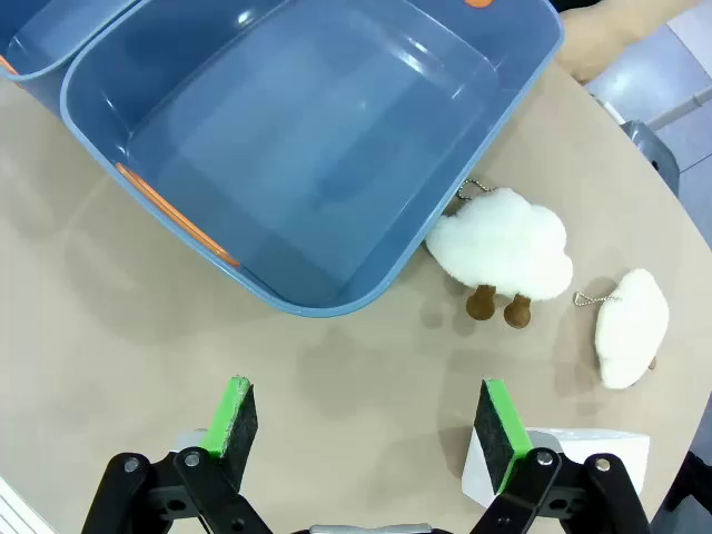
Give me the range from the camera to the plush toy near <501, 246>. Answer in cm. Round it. 24 cm
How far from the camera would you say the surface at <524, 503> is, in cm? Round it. 8 cm
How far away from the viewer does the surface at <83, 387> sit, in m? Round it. 0.22 m
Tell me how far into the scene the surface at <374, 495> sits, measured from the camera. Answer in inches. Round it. 10 in
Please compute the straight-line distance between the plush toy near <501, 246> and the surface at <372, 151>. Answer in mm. 108 mm
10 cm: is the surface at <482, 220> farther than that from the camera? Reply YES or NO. YES
